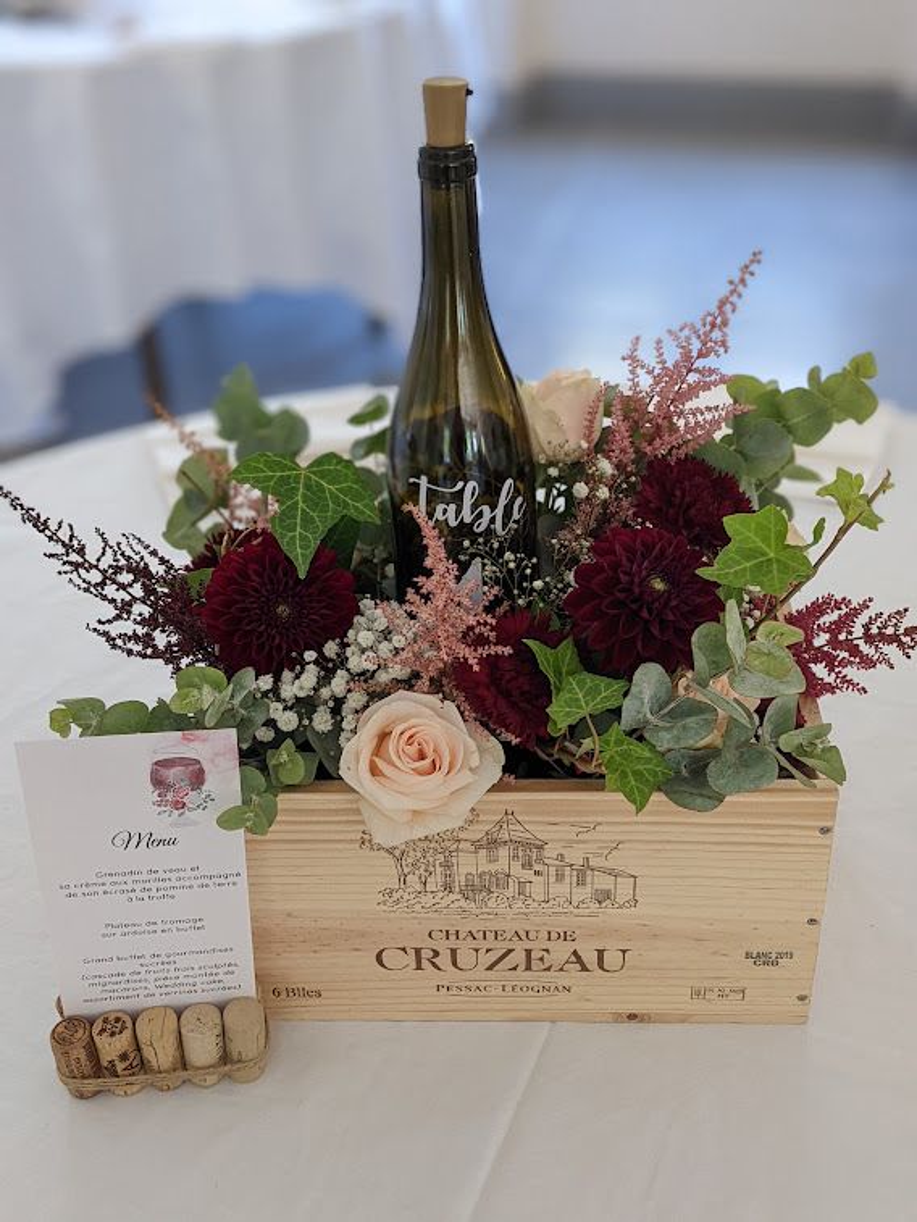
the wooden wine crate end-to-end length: 0.293 metres
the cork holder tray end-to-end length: 0.108 metres
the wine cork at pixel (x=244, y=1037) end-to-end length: 0.042 metres
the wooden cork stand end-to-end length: 0.105 metres
